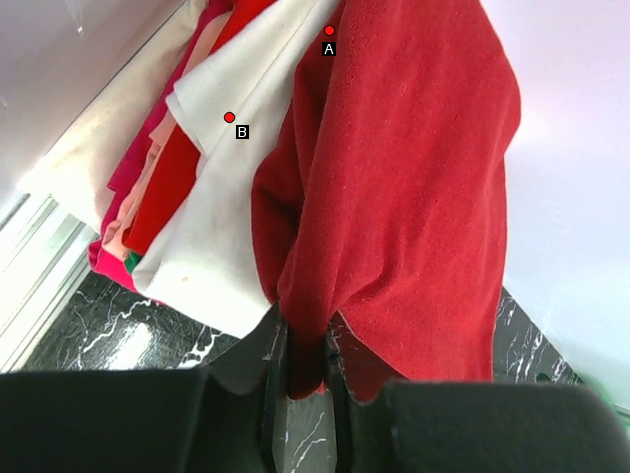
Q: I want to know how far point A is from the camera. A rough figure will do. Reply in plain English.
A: About 17 cm from the camera.
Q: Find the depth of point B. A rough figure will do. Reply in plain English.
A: It's roughly 16 cm from the lens.
